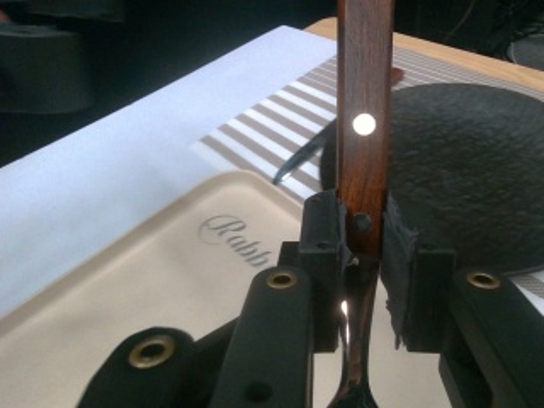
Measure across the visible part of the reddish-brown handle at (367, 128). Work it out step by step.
Physical size ≈ 1.1 cm
Edges: (339, 128), (388, 129)
Size in pixels = √((388 − 339)² + (129 − 128)²) = 49 px
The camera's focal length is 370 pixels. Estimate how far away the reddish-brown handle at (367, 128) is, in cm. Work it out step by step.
Distance from the camera = focal length × physical size ÷ size in pixels = 370 × 1.1 ÷ 49 = 8.3 cm
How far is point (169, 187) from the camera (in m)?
0.333
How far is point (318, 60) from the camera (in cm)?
46.1
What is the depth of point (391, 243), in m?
0.086
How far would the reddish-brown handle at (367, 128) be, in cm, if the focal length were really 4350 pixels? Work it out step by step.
Distance from the camera = focal length × physical size ÷ size in pixels = 4350 × 1.1 ÷ 49 = 97.7 cm
